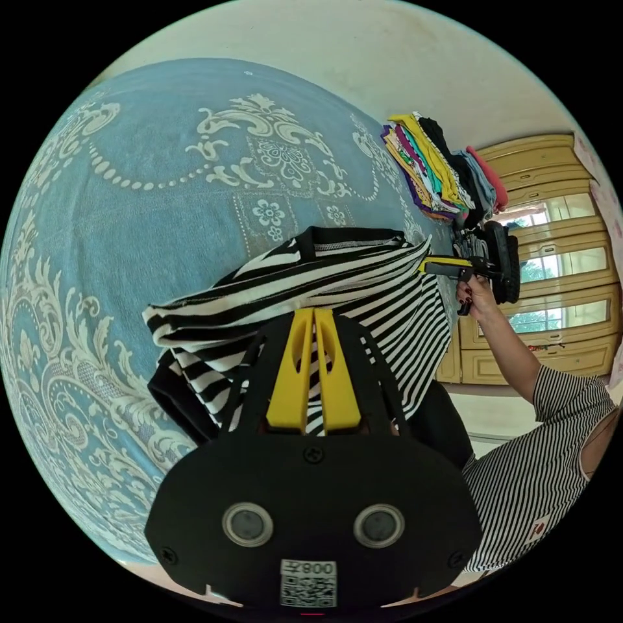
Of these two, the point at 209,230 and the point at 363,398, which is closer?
the point at 363,398

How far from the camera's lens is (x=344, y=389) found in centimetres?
7.3

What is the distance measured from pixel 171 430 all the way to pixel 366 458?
183mm

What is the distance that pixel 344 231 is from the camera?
0.26 meters

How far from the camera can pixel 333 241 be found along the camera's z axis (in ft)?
0.82

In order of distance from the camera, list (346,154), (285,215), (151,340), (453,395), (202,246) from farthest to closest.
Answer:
1. (453,395)
2. (346,154)
3. (285,215)
4. (202,246)
5. (151,340)

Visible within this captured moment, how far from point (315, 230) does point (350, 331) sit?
180 mm

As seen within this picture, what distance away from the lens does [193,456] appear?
1.66 inches

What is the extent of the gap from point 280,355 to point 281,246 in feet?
0.51

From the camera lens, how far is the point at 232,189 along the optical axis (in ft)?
0.58

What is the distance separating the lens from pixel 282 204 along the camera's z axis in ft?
0.72

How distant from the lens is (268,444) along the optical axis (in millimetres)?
49

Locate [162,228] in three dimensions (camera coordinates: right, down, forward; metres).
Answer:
(-0.153, -0.089, 0.133)

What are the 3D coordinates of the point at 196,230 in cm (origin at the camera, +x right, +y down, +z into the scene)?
(-12.2, -8.9, 15.5)

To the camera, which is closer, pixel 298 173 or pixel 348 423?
pixel 348 423

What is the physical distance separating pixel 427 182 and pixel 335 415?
0.78 meters

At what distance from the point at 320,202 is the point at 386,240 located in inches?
5.99

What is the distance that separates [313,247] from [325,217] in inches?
3.18

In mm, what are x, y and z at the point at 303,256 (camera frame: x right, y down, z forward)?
(-13, -73, 214)

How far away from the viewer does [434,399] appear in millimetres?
409

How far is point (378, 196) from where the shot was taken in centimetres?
37.8

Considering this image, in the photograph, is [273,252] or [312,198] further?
[312,198]

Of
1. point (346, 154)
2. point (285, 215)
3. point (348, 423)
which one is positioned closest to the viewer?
point (348, 423)
